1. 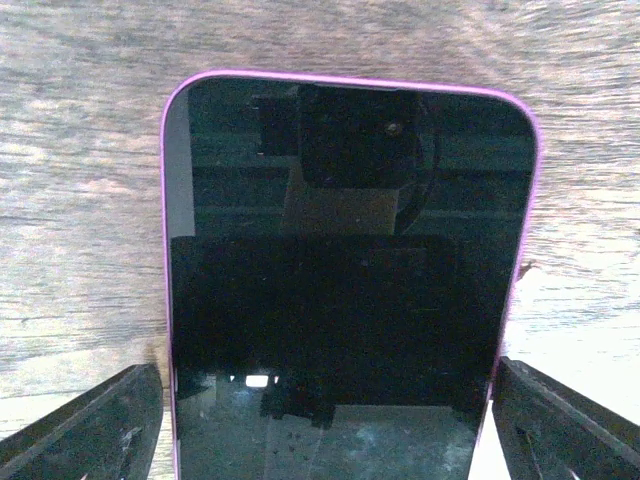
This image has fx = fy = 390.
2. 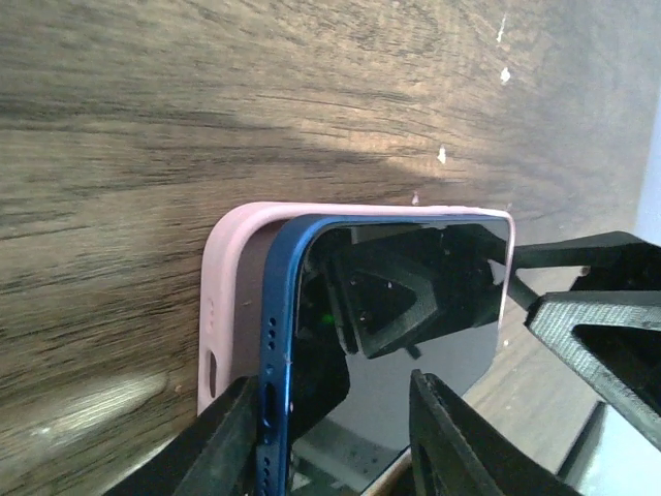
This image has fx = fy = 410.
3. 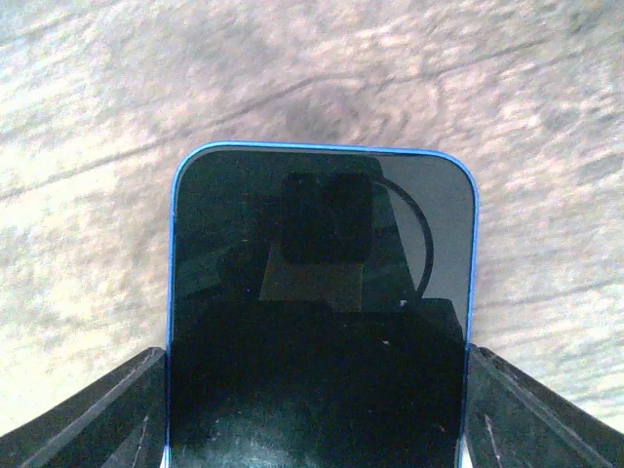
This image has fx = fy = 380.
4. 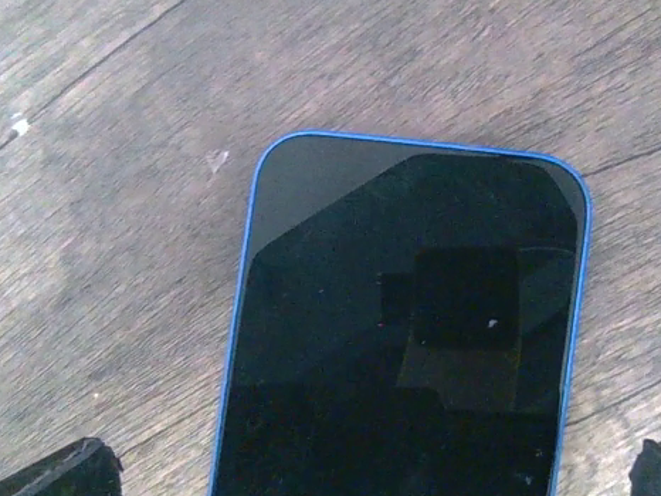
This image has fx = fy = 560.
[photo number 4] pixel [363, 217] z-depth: 11.8cm.
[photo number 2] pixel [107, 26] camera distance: 6.9cm.
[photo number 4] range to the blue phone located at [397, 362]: 11.4cm.
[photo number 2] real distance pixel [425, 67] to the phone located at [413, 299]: 8.0cm.
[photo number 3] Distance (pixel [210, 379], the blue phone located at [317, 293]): 3.2cm.
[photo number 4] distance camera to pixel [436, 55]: 12.5cm.
